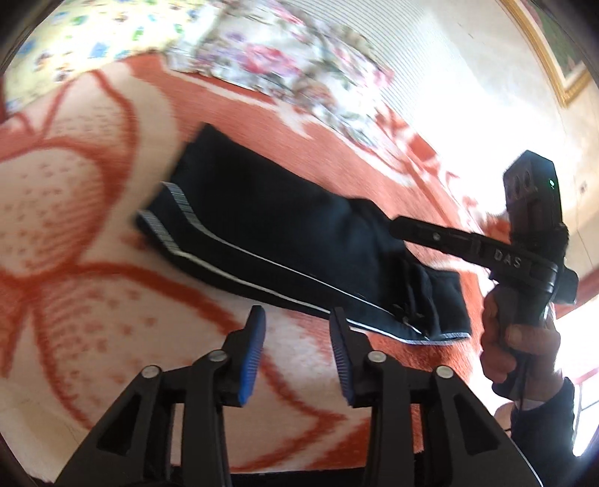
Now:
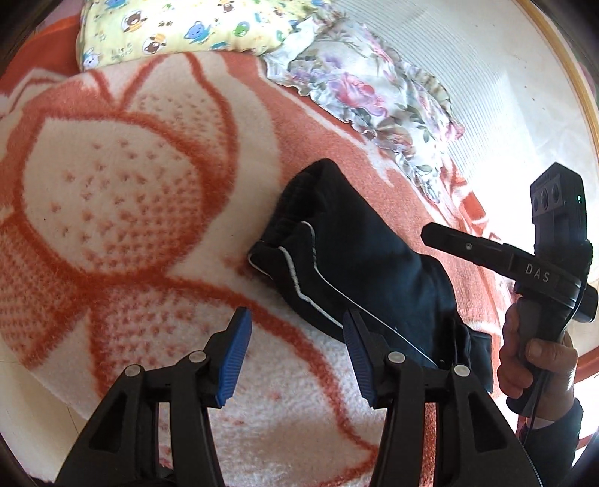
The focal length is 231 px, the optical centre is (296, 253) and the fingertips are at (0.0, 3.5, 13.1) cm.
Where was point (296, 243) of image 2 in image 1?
[157, 203]
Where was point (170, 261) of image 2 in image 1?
[81, 250]
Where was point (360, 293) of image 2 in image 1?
[264, 245]
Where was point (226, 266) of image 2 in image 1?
[123, 244]
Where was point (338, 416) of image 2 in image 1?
[271, 381]
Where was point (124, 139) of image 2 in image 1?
[44, 163]
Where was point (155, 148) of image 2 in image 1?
[68, 162]
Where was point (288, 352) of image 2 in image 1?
[192, 315]
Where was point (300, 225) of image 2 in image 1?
[160, 186]
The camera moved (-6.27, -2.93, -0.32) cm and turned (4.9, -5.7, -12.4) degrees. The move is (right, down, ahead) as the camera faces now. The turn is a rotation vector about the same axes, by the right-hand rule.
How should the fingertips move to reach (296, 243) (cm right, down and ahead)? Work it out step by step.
In image 1: (157, 203)
Lens distortion: too large to triangulate
Depth by eye ~ 12.9 cm
Right of the camera = (x - centre x) * depth / focal length = (296 - 296) * 12.9 / 231 = 0.0 cm
Down from the camera = (y - centre y) * depth / focal length = (243 - 253) * 12.9 / 231 = -0.6 cm
From the fingertips = (right, down, depth) - fingertips = (0.0, -0.6, 12.9) - (0.0, 3.5, 13.1) = (0.0, -4.1, -0.2) cm
Is that point where the fingertips would close? no
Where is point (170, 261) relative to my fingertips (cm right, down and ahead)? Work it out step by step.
In image 1: (81, 250)
Lens distortion: too large to triangulate
Depth by eye ~ 13.4 cm
Right of the camera ~ -8.2 cm
Down from the camera ~ 0.5 cm
From the fingertips = (right, down, depth) - fingertips = (-8.2, 0.5, 13.4) - (0.0, 3.5, 13.1) = (-8.2, -3.0, 0.3) cm
Is that point where the fingertips would close? no
